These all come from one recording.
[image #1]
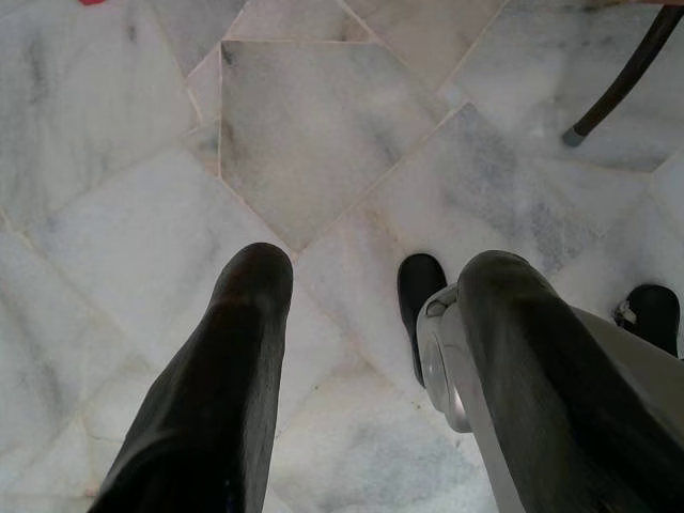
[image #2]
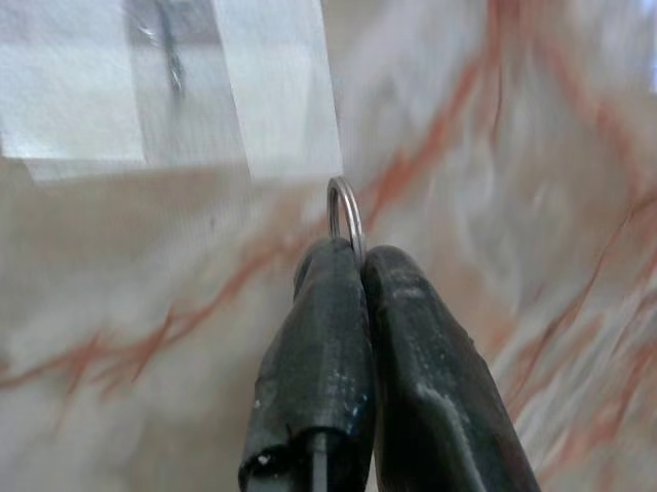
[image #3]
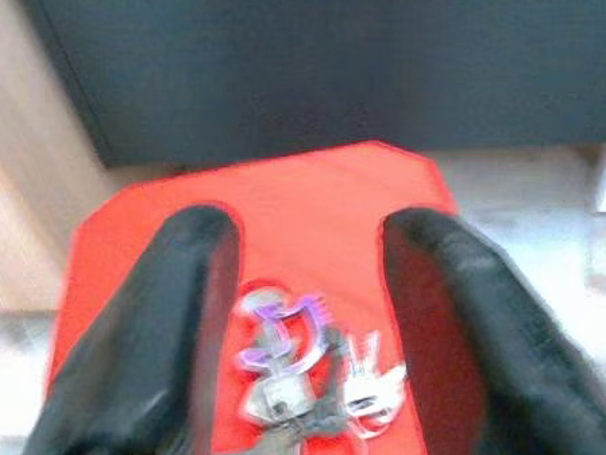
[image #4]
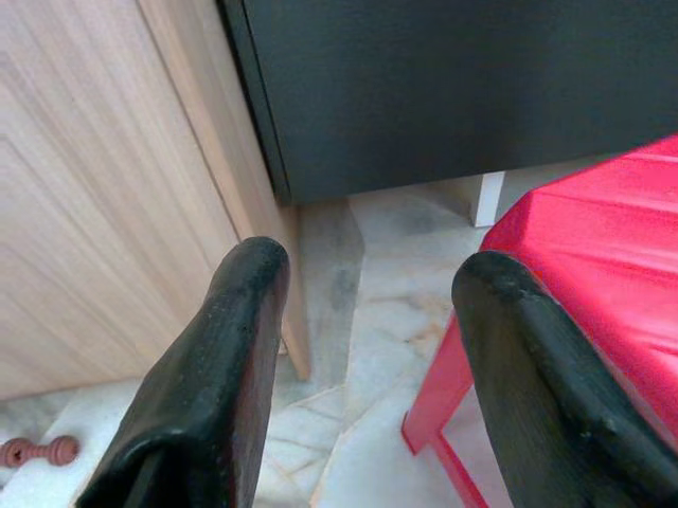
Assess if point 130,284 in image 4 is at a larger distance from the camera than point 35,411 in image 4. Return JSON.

{"value": false}

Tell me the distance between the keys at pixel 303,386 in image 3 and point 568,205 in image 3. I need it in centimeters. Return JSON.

{"value_cm": 82.1}

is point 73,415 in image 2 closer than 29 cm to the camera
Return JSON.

{"value": true}

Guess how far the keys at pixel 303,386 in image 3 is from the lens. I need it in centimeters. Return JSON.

{"value_cm": 28.7}

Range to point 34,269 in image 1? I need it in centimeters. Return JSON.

{"value_cm": 70.3}

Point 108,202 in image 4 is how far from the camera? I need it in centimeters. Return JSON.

{"value_cm": 38.8}

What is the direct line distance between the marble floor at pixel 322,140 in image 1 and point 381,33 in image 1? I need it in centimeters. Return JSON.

{"value_cm": 18.0}

